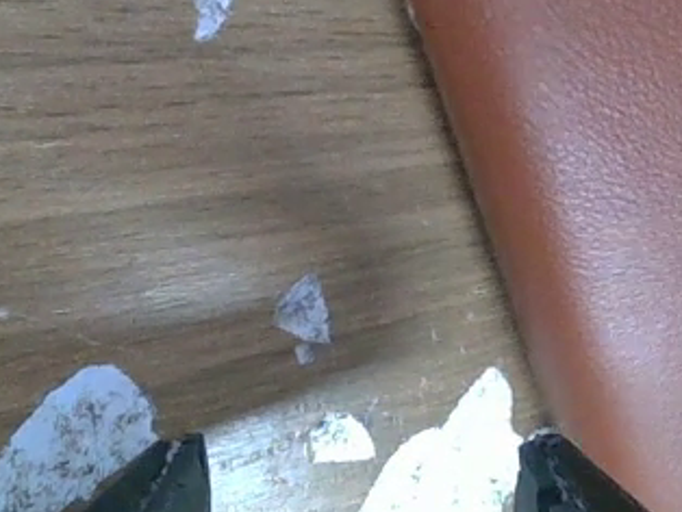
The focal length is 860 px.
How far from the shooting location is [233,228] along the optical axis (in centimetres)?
9.4

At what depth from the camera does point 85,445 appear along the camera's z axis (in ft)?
0.303

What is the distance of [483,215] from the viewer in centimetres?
10.7

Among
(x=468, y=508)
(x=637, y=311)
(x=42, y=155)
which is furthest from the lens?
(x=468, y=508)

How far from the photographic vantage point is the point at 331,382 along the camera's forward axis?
10.7cm

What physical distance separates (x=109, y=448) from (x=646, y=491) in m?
0.072

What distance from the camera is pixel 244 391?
10.1 centimetres

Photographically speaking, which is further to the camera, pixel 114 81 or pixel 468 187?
pixel 468 187

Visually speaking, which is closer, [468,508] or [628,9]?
[628,9]

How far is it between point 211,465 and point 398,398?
1.05 inches

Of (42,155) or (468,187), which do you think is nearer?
(42,155)

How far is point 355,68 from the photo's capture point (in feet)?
0.316

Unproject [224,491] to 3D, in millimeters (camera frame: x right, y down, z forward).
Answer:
(-14, 28, 103)

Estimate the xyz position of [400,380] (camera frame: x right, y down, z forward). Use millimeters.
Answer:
(8, 16, 113)

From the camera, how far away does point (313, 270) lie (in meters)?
0.101

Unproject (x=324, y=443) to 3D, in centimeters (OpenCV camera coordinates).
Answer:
(-0.2, 2.3, 10.9)

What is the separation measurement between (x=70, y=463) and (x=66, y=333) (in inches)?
0.58

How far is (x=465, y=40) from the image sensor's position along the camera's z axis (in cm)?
8.9

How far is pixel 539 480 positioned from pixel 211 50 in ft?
0.182

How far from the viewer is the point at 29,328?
8.5 cm

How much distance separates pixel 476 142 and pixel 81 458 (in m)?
0.055

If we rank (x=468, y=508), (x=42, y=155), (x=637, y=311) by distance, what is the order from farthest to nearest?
(x=468, y=508) → (x=637, y=311) → (x=42, y=155)
